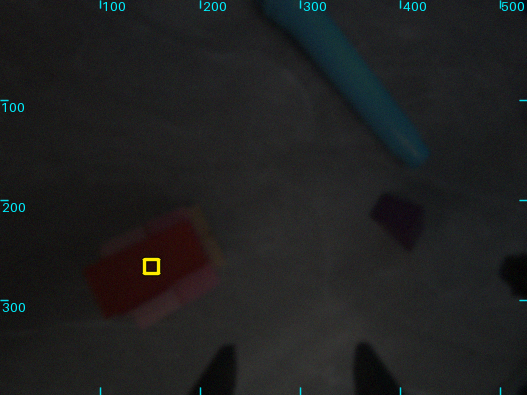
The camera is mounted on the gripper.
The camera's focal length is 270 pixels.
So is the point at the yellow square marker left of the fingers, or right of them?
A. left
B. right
A.
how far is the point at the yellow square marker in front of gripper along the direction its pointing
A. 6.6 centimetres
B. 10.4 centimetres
A.
